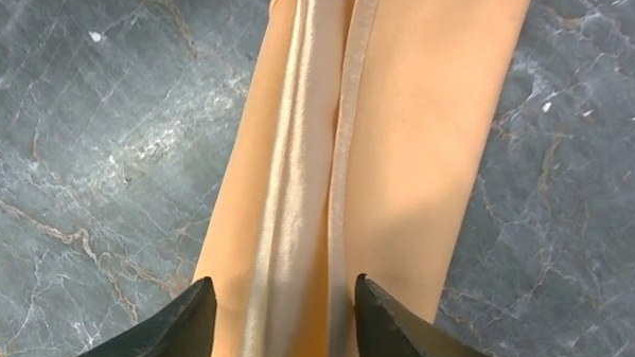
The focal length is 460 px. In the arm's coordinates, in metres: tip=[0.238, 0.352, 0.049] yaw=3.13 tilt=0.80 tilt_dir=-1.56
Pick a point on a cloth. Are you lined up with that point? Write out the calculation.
Cloth: pixel (386, 52)
Going straight down, the gripper lands at: (285, 282)
Gap right in the picture: about 0.037 m
Gap up in the picture: about 0.083 m
Picture right, in the arm's axes = (cos(yaw), sin(yaw)) = (cos(3.13), sin(3.13)) = (-1.000, 0.012)
Picture up, in the arm's axes = (-sin(yaw), cos(yaw)) = (-0.012, -1.000)
Move = gap right * picture right + gap up * picture up = 0.037 * (-1.000, 0.012) + 0.083 * (-0.012, -1.000) = (-0.038, -0.083) m
New position = tip + move = (0.238, 0.352) + (-0.038, -0.083) = (0.200, 0.269) m
Distance to move = sqrt((-0.038)^2 + (-0.083)^2) = 0.091 m
Lined up (within 0.02 m)? 0.091 >= 0.02, so no
